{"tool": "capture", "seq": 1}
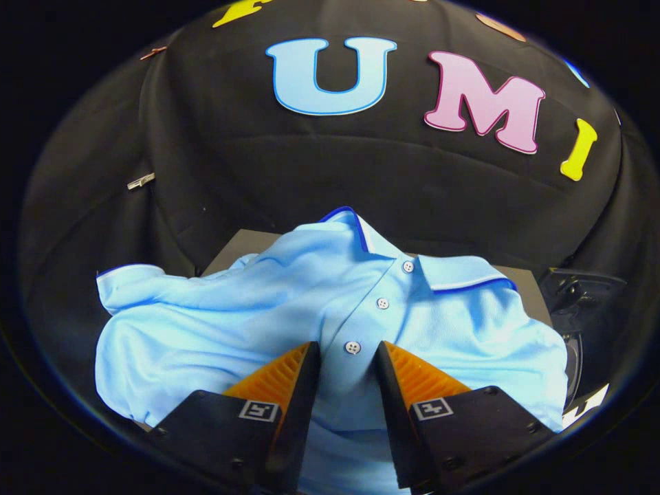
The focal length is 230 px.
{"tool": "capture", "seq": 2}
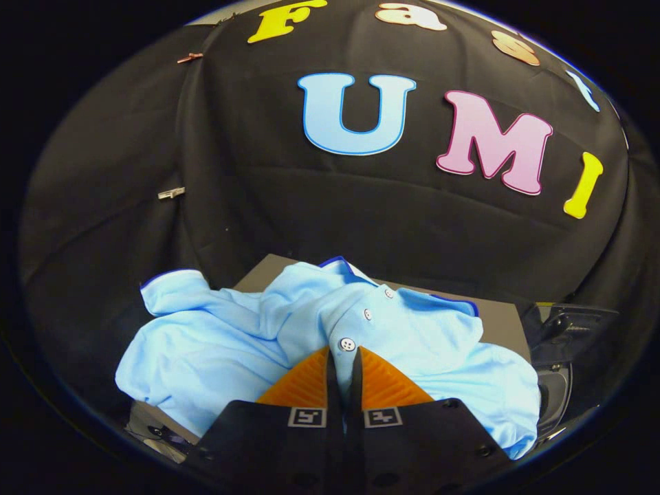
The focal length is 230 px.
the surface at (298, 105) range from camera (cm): 52.7
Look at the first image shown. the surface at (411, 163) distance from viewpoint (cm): 55.6
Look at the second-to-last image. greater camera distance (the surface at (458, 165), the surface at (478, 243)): surface at (478, 243)
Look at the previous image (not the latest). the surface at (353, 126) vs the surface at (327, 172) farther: surface at (327, 172)
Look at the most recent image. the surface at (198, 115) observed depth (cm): 56.8
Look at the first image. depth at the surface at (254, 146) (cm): 57.2
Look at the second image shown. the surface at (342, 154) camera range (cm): 60.0
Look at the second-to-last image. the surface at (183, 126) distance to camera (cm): 50.7
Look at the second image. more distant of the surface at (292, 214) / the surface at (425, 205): surface at (292, 214)
